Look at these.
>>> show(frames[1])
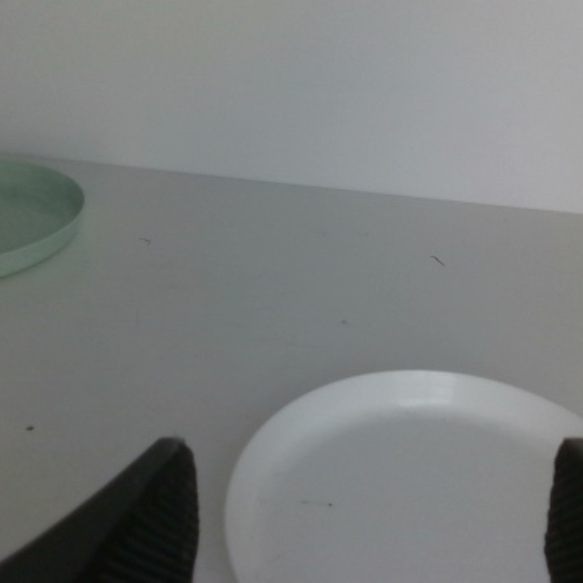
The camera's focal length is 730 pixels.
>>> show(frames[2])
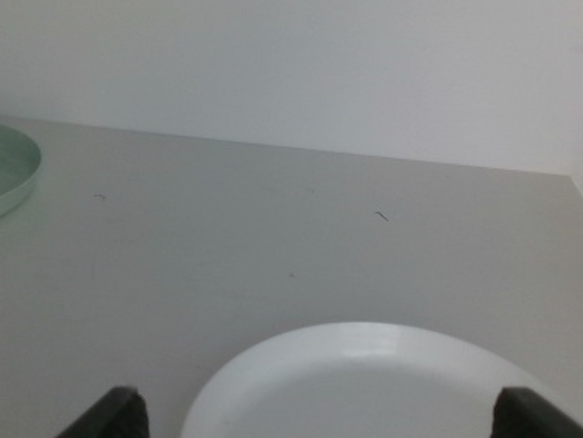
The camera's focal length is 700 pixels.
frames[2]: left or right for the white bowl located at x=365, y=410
My answer: right.

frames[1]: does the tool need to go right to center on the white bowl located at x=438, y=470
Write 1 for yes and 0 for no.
1

